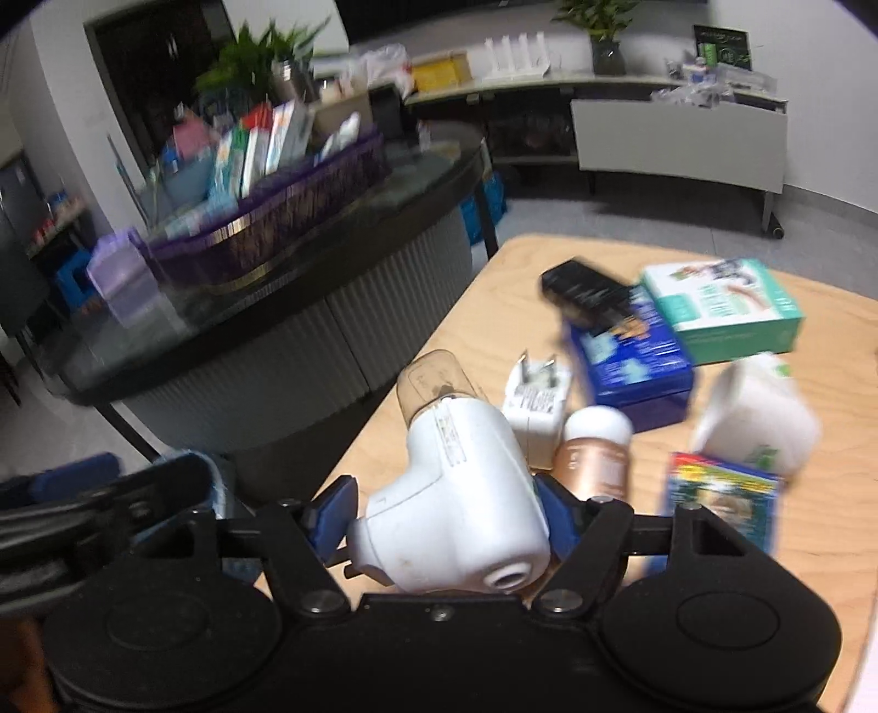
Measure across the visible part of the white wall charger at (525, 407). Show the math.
Real size ≈ 2.9 cm
Edges: (502, 403), (566, 416)
Size in the image = sqrt((566 - 502)^2 + (416 - 403)^2) = 65 px
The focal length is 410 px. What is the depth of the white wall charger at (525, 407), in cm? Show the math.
Depth = focal length * real size / size in the image = 410 * 2.9 / 65 = 18.3 cm
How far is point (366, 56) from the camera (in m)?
1.12
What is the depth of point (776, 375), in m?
0.14
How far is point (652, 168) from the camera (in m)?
0.90
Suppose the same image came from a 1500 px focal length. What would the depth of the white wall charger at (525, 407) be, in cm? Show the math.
Depth = focal length * real size / size in the image = 1500 * 2.9 / 65 = 66.9 cm
